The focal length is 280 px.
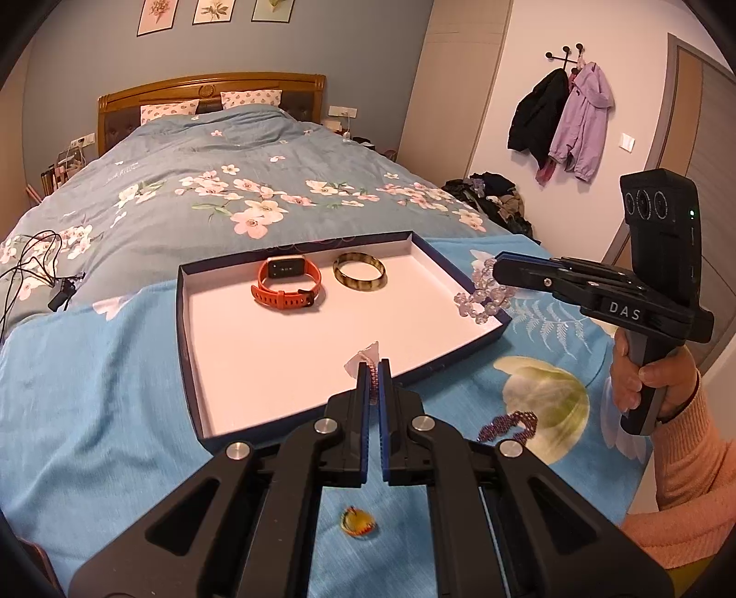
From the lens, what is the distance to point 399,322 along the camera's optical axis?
282 mm

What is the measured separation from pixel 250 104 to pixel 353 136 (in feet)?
3.406

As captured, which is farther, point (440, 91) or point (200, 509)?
point (440, 91)

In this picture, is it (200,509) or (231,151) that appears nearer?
(200,509)

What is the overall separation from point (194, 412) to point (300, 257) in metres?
0.192

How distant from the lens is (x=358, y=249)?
34.9 cm

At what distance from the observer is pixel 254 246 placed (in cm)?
44.8

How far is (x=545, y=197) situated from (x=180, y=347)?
1837mm

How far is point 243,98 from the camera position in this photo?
139.8 cm

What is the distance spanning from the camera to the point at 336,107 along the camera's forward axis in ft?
6.447

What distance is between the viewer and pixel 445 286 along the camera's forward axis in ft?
1.131

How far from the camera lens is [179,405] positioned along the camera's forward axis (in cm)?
16.3

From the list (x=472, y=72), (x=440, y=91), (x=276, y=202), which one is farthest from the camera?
(x=440, y=91)

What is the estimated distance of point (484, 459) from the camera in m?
0.068

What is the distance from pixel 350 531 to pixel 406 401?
110 millimetres

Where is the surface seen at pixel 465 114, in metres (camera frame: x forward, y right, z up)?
(1.731, 0.711, 1.369)

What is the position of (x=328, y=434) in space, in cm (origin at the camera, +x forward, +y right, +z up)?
(7.4, -1.2, -4.0)
